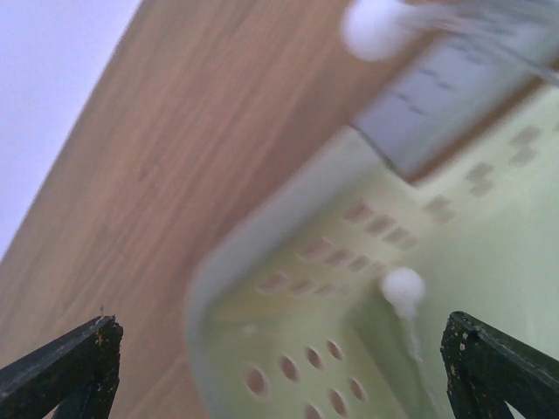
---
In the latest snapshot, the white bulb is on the right.
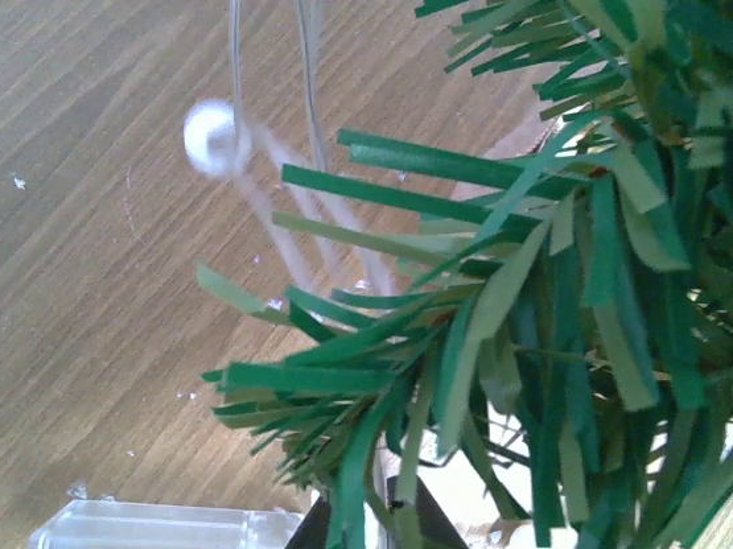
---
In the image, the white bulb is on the left.
